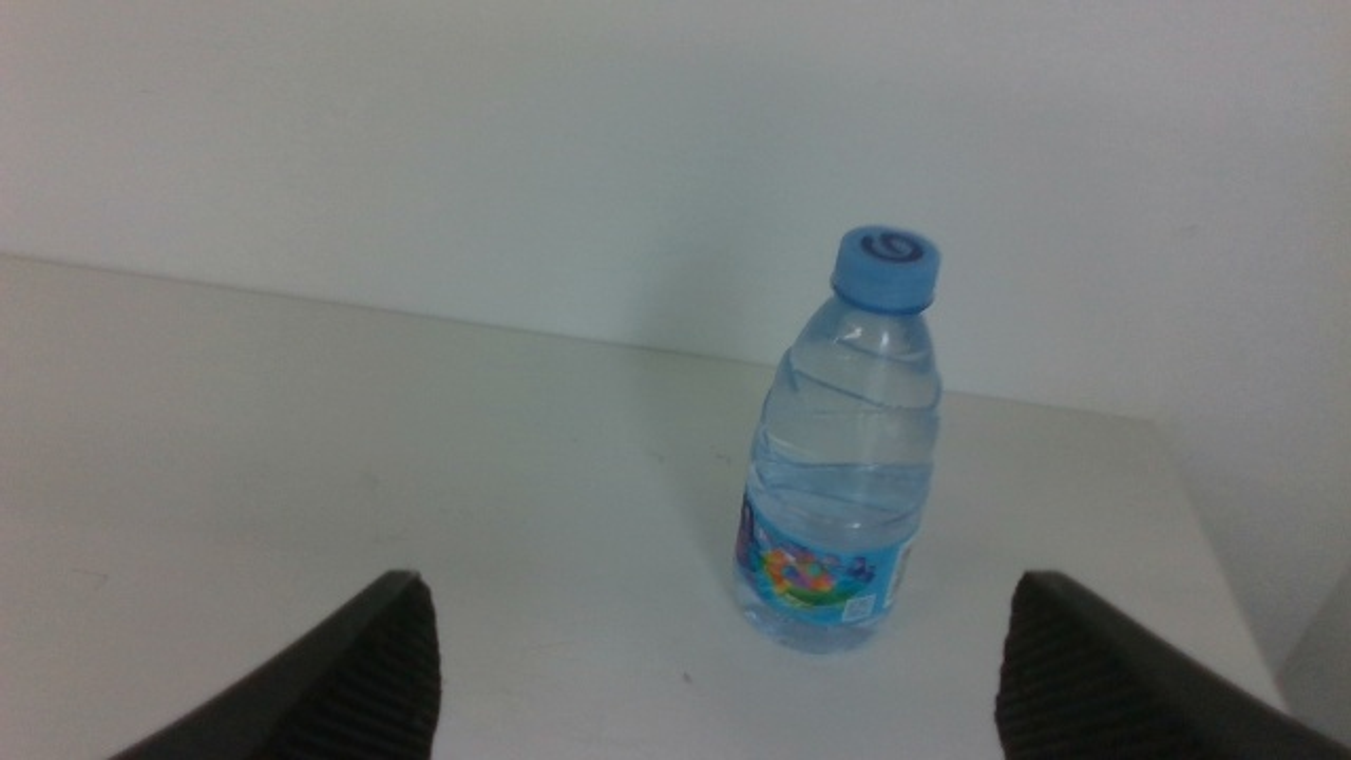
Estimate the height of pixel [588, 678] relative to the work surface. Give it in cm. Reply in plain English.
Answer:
Its height is 0.0 centimeters.
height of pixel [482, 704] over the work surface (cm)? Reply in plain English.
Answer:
It's 0.0 centimeters up.
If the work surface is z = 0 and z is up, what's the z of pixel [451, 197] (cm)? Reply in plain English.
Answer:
Its height is 7.6 centimeters.
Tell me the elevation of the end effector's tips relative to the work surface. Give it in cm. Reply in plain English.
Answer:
The drop is 20.7 centimeters.
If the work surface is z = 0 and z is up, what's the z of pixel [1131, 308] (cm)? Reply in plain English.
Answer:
It's 6.8 centimeters up.
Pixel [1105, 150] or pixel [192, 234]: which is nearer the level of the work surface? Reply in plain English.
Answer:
It's pixel [192, 234].
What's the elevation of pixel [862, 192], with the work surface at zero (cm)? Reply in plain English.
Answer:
It's 11.1 centimeters up.
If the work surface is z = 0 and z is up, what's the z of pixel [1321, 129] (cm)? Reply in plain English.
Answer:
It's 17.2 centimeters up.
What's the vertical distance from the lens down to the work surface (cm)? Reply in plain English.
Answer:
It's 29.9 centimeters up.
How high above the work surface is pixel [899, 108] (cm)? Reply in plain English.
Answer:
It's 15.5 centimeters up.
